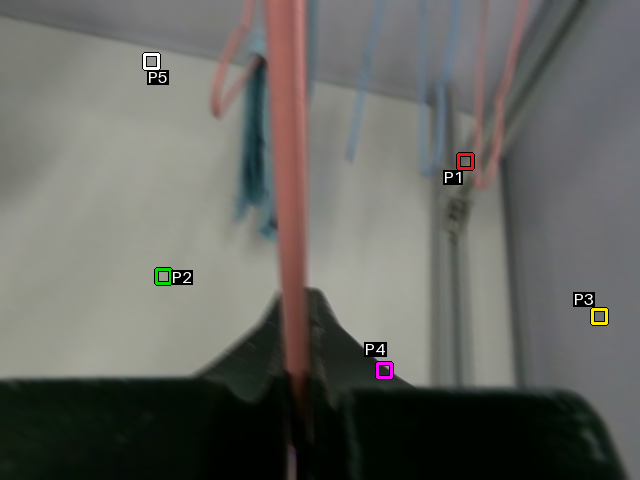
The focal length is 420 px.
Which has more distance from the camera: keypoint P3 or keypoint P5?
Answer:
The more distant is keypoint P5.
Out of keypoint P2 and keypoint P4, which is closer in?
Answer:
keypoint P4
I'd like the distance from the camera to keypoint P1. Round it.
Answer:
57 centimeters.
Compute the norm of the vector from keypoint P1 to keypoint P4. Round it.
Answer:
Roughly 54 centimeters.
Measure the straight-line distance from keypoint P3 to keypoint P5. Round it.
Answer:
Approximately 85 centimeters.
